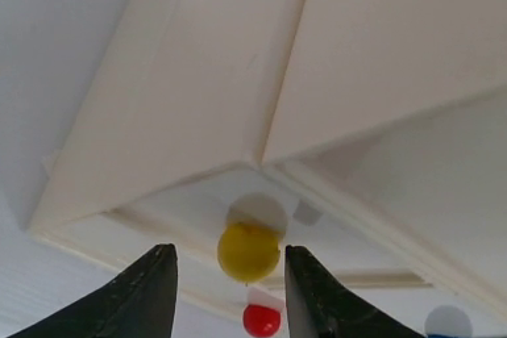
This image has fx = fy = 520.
Query: If a function returns true when its first argument is farther from the camera, does `check(the yellow knob @ (249, 251), the red knob @ (262, 321))` return true?
Result: no
Query: In the OpenGL convention, where the camera looks down the negative z axis, which object has a z value nearer to zero, the red knob @ (262, 321) or the yellow knob @ (249, 251)?
Result: the yellow knob
